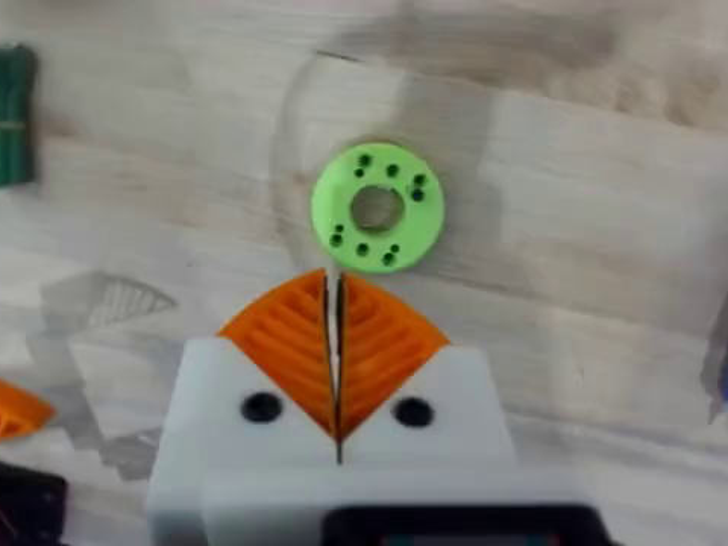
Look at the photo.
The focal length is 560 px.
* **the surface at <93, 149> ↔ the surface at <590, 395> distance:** 40.8 centimeters
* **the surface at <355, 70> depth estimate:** 36.6 centimeters
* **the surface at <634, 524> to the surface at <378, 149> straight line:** 36.7 centimeters
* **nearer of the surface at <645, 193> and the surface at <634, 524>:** The surface at <645, 193>
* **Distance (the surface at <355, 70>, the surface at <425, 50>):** 4.7 centimeters
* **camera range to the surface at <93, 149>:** 38.0 centimeters
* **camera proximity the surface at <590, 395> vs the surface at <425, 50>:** The surface at <425, 50>
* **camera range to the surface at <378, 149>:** 36.1 centimeters
